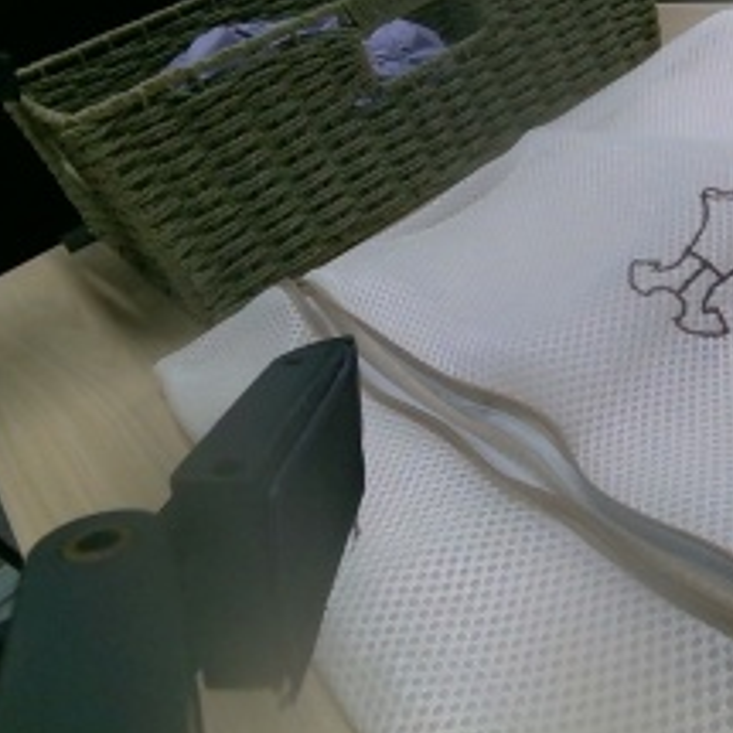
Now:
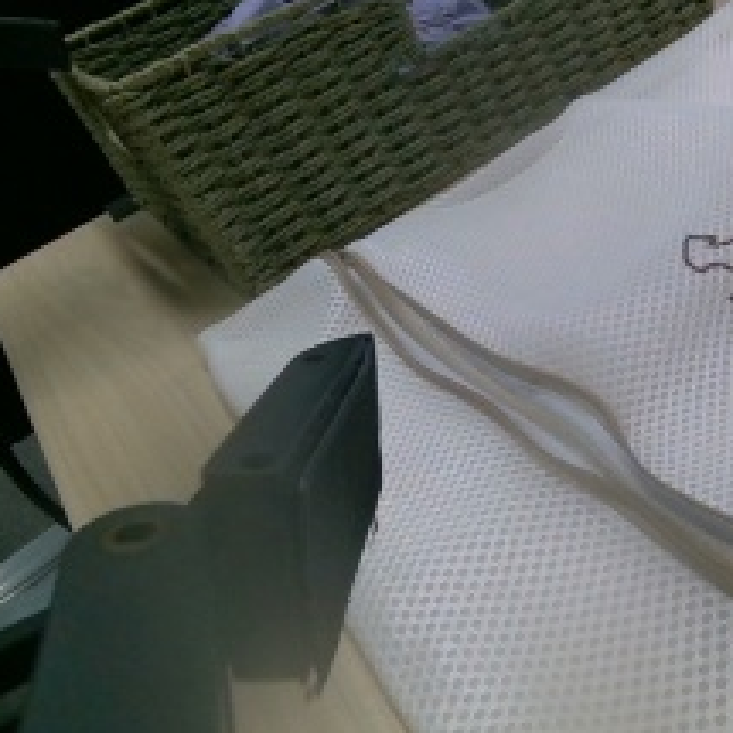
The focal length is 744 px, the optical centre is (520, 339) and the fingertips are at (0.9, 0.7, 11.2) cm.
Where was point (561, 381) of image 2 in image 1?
[512, 402]
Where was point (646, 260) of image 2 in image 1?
[593, 285]
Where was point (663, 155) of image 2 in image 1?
[610, 184]
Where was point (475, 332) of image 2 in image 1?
[430, 356]
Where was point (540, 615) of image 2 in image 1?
[495, 630]
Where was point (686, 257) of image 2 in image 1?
[632, 281]
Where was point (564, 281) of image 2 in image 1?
[515, 305]
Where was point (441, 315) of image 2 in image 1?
[397, 340]
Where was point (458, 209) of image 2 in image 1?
[414, 237]
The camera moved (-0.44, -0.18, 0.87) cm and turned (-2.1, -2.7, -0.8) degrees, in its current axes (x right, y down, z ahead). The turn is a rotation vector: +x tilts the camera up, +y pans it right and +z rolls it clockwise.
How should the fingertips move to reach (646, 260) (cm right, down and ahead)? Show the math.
In image 1: (593, 285)
Lens distortion: small
With the camera's turn undone = (593, 285) rotated by (2.1, 2.7, 0.8) degrees = (630, 258)
Disparity in x = 630 − 646 = -16 px
Pixels from centre = 630 − 520 = 110 px
Depth = (focal length × move right − pixels from centre × move ahead) ÷ disparity = (744 × (-0.44) − 110 × 0.87) ÷ (-16) = (-327.36 − 95.7) ÷ (-16) = -423.06 ÷ (-16) = 26.4 cm
Right of the camera = (x − centre x) × depth ÷ focal length = (646 − 520) × 26.4 ÷ 744 = 4.5 cm
Down from the camera = (y − centre y) × depth ÷ focal length = (260 − 339) × 26.4 ÷ 744 = -2.8 cm
From the fingertips = (right, down, depth) − fingertips = (4.5, -2.8, 26.4) − (0.9, 0.7, 11.2) = (3.6, -3.5, 15.2) cm
Between the fingers? no
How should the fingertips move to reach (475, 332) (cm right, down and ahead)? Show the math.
In image 1: (430, 356)
Lens distortion: small
With the camera's turn undone = (430, 356) rotated by (2.1, 2.7, 0.8) degrees = (465, 328)
Disparity in x = 465 − 475 = -10 px
Pixels from centre = 465 − 520 = -55 px
Depth = (focal length × move right − pixels from centre × move ahead) ÷ disparity = (744 × (-0.44) − (-55) × 0.87) ÷ (-10) = (-327.36 − (-47.85)) ÷ (-10) = -279.51 ÷ (-10) = 28.0 cm
Right of the camera = (x − centre x) × depth ÷ focal length = (475 − 520) × 28.0 ÷ 744 = -1.7 cm
Down from the camera = (y − centre y) × depth ÷ focal length = (332 − 339) × 28.0 ÷ 744 = -0.3 cm
From the fingertips = (right, down, depth) − fingertips = (-1.7, -0.3, 28.0) − (0.9, 0.7, 11.2) = (-2.6, -1.0, 16.8) cm
Between the fingers? no
